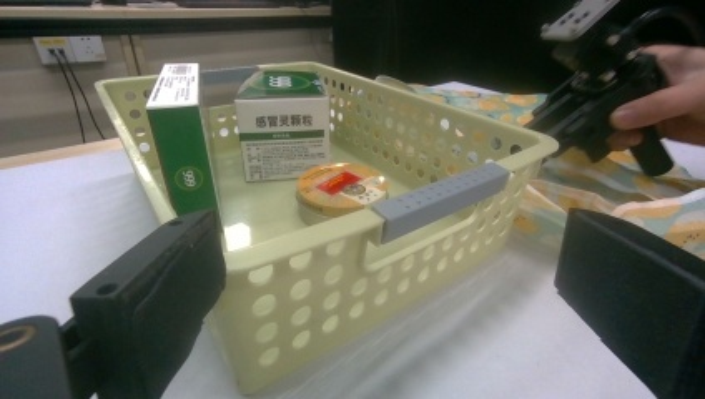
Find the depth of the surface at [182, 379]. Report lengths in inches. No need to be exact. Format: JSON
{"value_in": 7}

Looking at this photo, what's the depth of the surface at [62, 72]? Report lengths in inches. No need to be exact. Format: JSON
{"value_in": 48}

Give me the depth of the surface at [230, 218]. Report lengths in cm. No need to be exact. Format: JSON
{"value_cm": 28}

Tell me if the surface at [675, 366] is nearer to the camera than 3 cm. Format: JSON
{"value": false}

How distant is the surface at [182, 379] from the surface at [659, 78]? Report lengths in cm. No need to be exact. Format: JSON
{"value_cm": 37}

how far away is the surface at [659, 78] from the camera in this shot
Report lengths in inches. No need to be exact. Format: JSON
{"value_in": 11}

